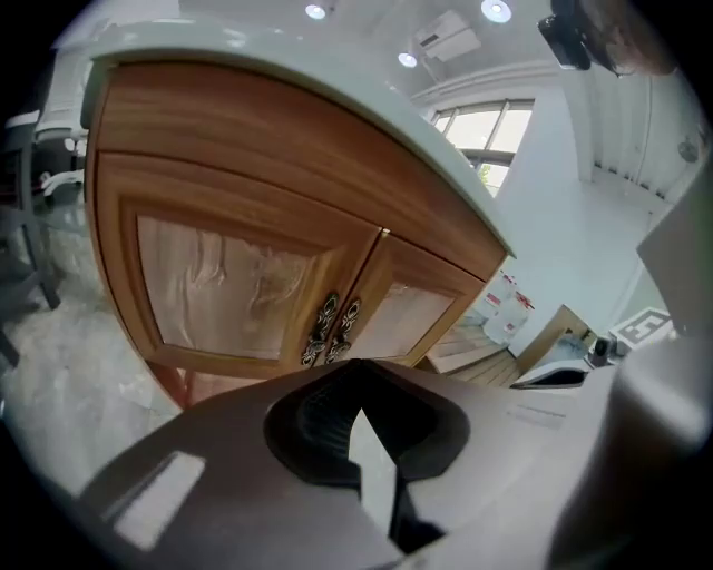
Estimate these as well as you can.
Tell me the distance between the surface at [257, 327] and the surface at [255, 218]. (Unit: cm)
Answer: 12.7
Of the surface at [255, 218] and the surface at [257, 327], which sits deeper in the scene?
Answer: surface at [257, 327]
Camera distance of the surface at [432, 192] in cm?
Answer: 14.0
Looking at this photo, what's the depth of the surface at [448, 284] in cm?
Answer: 24.2
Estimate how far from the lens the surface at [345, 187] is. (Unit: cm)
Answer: 11.7
